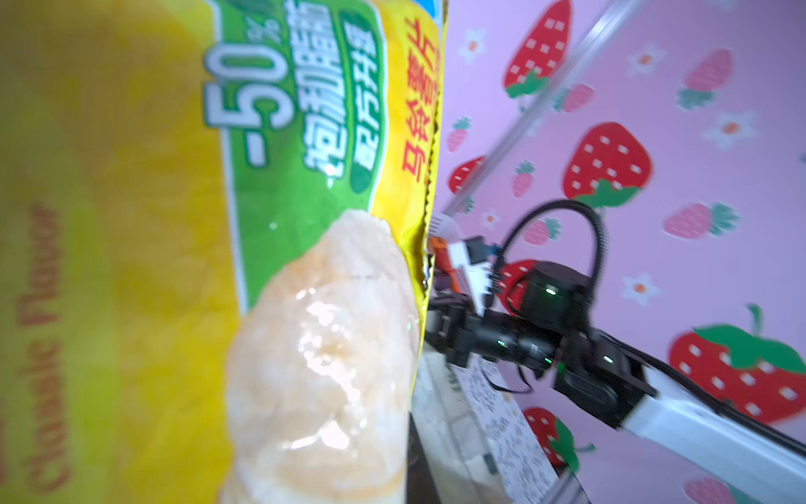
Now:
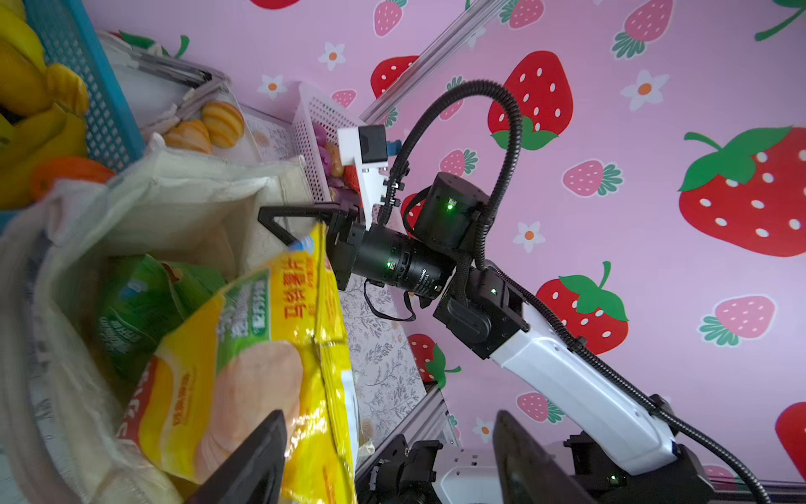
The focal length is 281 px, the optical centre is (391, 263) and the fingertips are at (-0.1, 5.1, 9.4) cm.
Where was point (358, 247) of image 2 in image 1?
[475, 331]
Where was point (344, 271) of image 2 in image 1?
[463, 352]
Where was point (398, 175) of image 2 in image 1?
[498, 269]
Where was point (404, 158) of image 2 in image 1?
[503, 257]
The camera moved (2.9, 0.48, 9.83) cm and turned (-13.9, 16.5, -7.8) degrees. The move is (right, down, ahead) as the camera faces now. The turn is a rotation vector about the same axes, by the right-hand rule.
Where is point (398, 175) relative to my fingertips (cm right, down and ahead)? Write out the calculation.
Match in image 1: (498, 269)
Lens distortion: small, but non-square pixels can throw off triangulation
Estimated depth ≈ 28.3 cm
Right of the camera ≈ 0.7 cm
Down from the camera ≈ -8.3 cm
Offset = (right, down, depth) - fingertips = (0.7, -8.3, 28.3) - (-0.1, 5.1, 9.4) = (0.8, -13.4, 18.9) cm
Between the fingers? no
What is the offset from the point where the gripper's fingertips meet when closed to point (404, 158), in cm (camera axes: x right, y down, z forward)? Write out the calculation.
Match in image 1: (503, 257)
Lens distortion: small, but non-square pixels can throw off triangulation
Estimated depth ≈ 26.9 cm
Right of the camera ≈ 1.3 cm
Down from the camera ≈ -9.4 cm
Offset = (right, down, depth) - fingertips = (1.3, -9.4, 26.9) - (-0.1, 5.1, 9.4) = (1.4, -14.5, 17.5) cm
Between the fingers? no
